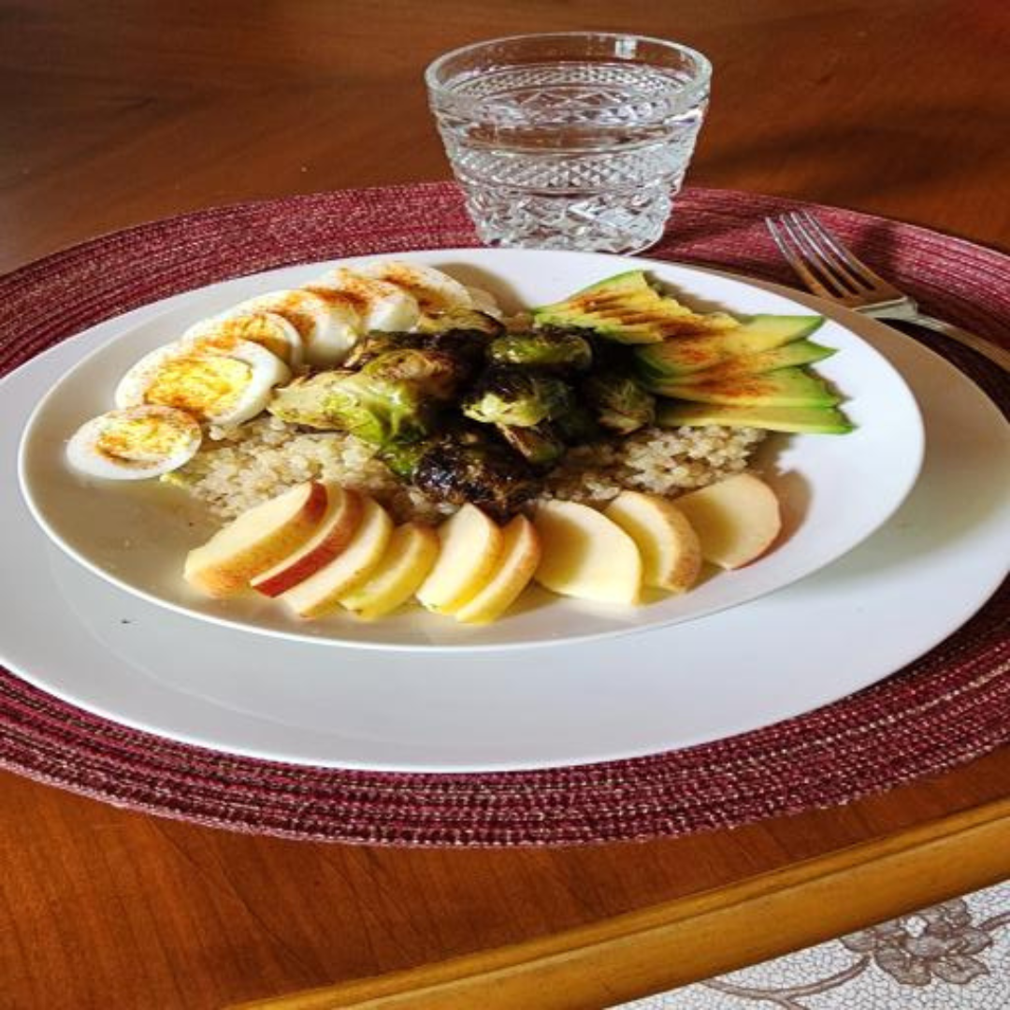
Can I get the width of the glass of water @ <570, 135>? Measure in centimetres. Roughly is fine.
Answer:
Around 8 cm, I'd say.
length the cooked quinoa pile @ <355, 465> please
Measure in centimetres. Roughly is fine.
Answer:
close to 15 cm
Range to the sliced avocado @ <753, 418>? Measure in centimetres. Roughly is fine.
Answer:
The camera is 61 cm from the sliced avocado @ <753, 418>.
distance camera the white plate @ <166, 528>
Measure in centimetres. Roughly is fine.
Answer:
That's 59 cm.
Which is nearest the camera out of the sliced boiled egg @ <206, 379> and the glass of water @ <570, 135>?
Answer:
The sliced boiled egg.
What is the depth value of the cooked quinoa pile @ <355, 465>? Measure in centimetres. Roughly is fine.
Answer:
62 cm from the camera.
